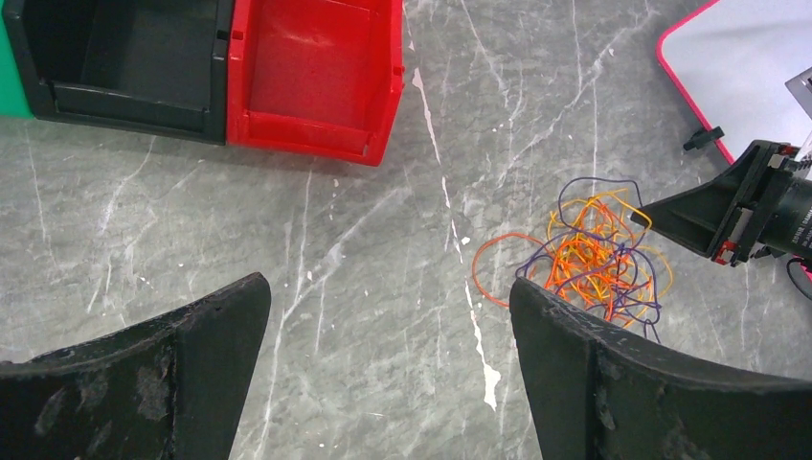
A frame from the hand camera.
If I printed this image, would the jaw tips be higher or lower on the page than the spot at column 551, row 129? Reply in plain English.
In the image, the jaw tips appear lower than the spot at column 551, row 129.
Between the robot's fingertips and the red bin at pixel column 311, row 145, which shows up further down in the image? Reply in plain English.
In the image, the robot's fingertips appear further down.
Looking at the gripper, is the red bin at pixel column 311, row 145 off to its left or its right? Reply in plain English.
It's left for the red bin at pixel column 311, row 145.
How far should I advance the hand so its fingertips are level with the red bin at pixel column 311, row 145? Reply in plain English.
6.9 in from the fingertips.
